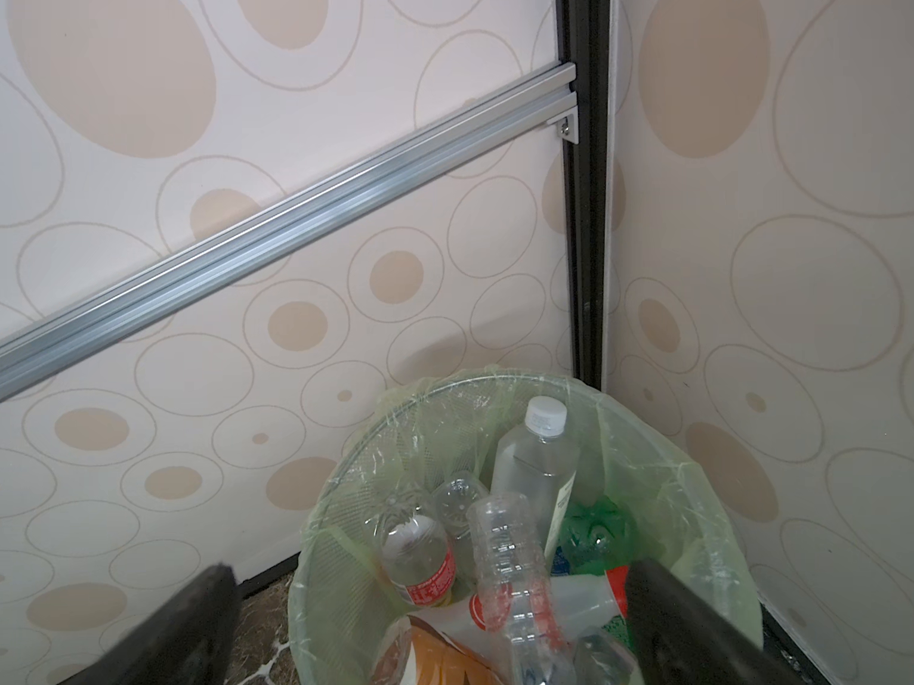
> Quick check: fingertips to the bin near (438, 425), along the approach axis, how far? (in mm)
233 mm
> Along the gripper's forward direction, how far do the fingertips have left to the white-capped bottle near (537, 453)? (in mm)
188 mm
> You're trying to reach the white-capped bottle near (537, 453). Move left or right?
right
